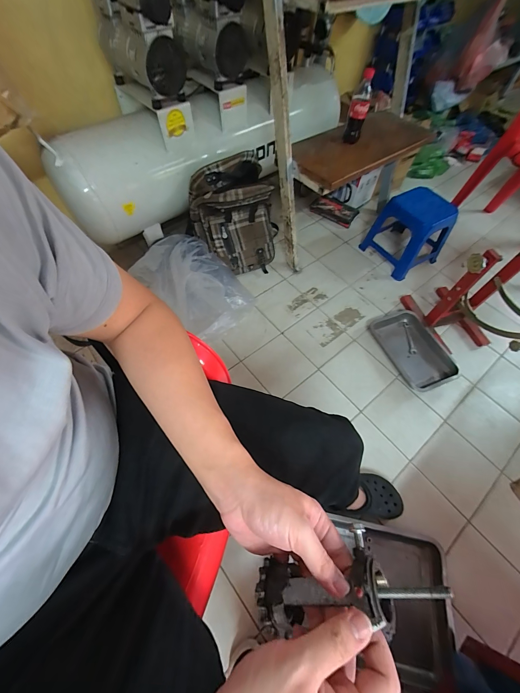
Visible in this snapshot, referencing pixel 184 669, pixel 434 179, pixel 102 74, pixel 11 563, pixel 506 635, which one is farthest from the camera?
pixel 434 179

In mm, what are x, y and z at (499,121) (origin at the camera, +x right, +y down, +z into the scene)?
(1331, -1250, 1556)

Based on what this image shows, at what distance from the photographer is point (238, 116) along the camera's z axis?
977mm

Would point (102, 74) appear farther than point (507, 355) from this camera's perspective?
No

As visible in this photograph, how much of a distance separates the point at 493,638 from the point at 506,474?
38.8 cm

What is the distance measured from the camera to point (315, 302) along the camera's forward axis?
113.5cm

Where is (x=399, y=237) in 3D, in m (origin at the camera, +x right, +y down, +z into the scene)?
(0.648, -0.510, 1.305)

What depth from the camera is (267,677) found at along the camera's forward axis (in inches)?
6.62

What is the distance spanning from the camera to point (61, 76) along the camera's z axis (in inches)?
30.89

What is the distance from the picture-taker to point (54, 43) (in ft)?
2.438

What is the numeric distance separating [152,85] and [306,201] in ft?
2.648

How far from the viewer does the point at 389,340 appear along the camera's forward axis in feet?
3.452

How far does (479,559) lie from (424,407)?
1.310ft

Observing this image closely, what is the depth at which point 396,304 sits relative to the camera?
112.6 centimetres

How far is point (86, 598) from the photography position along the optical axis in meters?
0.282

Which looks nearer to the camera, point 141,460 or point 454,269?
point 141,460

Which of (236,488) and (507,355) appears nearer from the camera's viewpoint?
(236,488)

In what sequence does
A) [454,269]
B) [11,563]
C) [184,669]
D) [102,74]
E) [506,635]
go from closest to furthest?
1. [11,563]
2. [184,669]
3. [506,635]
4. [102,74]
5. [454,269]

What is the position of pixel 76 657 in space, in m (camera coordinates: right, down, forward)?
(-0.164, 0.277, 0.249)

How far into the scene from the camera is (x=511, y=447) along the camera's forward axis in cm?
84.9

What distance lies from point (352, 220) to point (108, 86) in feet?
3.425

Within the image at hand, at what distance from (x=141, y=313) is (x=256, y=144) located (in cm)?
109.0

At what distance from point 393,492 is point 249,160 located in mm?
1134
